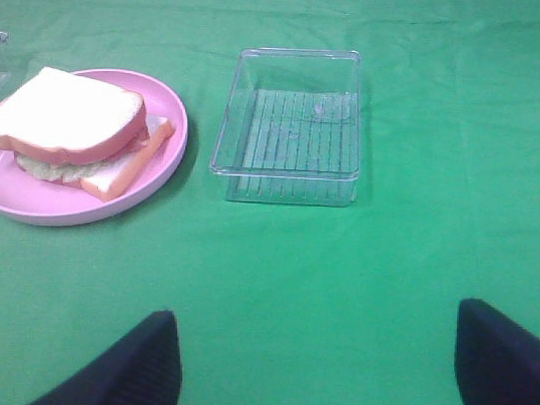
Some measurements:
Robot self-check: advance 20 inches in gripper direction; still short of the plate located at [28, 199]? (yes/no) No
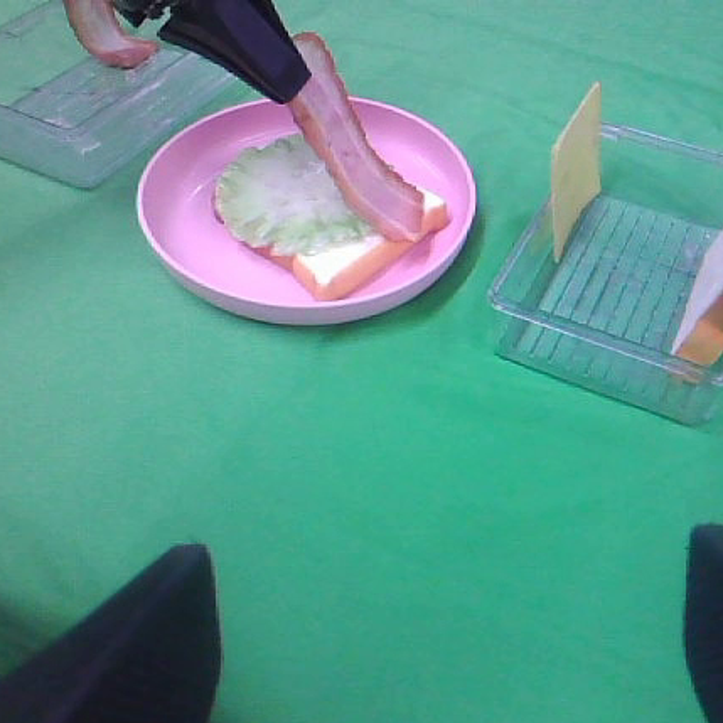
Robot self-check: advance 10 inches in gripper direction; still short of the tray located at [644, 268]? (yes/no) Yes
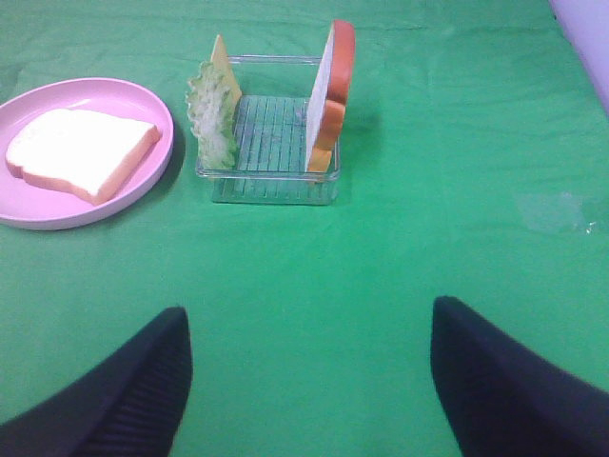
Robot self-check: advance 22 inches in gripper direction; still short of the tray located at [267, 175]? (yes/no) No
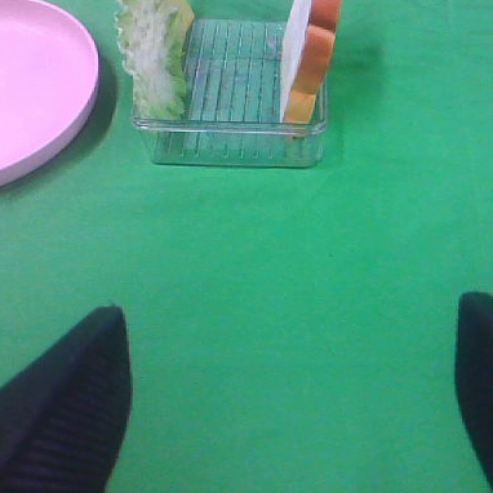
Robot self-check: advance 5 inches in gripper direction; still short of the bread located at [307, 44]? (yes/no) Yes
